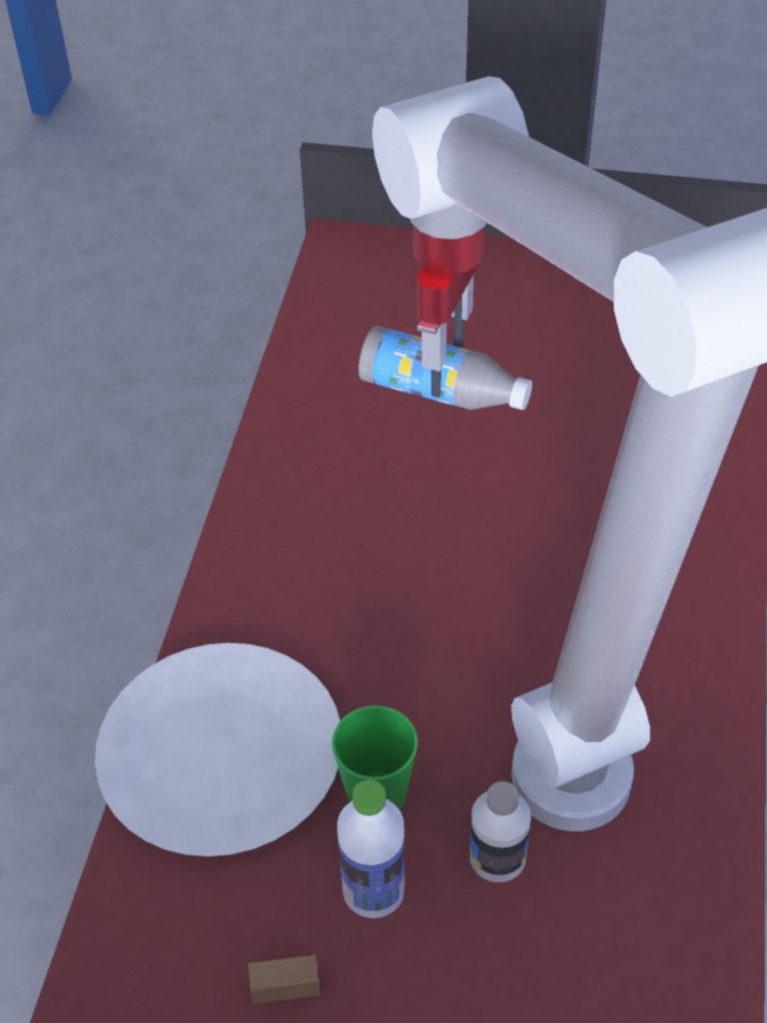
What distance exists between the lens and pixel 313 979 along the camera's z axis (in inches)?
52.07

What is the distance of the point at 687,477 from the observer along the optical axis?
1008 mm

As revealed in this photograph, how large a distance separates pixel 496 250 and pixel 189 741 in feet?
3.037

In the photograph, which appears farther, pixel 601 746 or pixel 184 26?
pixel 184 26

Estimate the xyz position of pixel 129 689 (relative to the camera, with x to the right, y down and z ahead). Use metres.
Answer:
(-0.281, 0.197, 1.555)

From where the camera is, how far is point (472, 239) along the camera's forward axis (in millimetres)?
1256

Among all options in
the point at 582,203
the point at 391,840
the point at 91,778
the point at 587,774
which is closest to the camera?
the point at 582,203

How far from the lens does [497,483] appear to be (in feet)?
5.836

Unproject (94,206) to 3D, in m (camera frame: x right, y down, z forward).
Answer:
(-0.719, -0.759, 3.505)

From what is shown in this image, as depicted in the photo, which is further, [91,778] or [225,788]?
[91,778]

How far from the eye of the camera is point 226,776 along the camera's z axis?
4.928 feet

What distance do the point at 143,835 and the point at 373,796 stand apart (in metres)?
0.294

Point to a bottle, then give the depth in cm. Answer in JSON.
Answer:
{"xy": [499, 833], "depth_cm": 135.4}

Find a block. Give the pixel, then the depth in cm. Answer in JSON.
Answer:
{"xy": [284, 979], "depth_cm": 132.3}

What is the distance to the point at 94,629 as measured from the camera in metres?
2.640

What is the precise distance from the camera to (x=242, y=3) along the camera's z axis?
4140mm

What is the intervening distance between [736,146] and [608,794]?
2.590 metres

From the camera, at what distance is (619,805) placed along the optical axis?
1.449 metres

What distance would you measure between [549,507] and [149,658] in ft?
3.587
